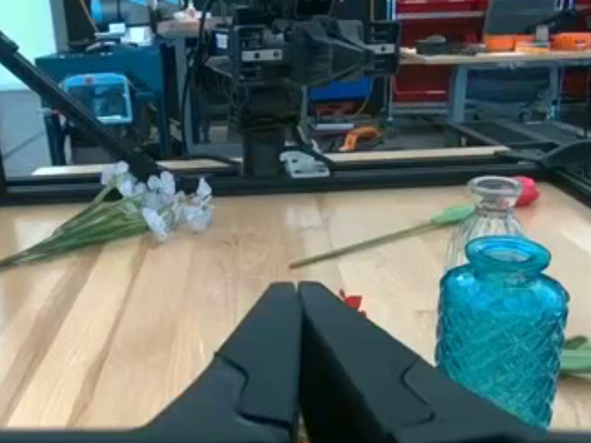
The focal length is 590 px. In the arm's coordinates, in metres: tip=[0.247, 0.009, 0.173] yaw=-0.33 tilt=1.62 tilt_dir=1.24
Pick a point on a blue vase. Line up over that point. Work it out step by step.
Blue vase: at (502, 301)
Where the gripper would land: below the picture
Gap right in the picture ≈ 0.093 m
Gap up in the picture ≈ 0.125 m
Picture right, in the arm's axes = (cos(yaw), sin(yaw)) = (cos(-0.33), sin(-0.33)) = (0.946, -0.324)
Picture up, in the arm's axes = (-sin(yaw), cos(yaw)) = (0.324, 0.946)
Move = gap right × picture right + gap up × picture up = 0.093 × (0.946, -0.324) + 0.125 × (0.324, 0.946) = (0.128, 0.088) m
Goal = tip + move = (0.247, 0.009) + (0.128, 0.088) = (0.375, 0.097) m
Length of the move = √(0.128² + 0.088²) = 0.155 m
Lined up before the move (within 0.02 m)? 0.155 ≥ 0.02, so no
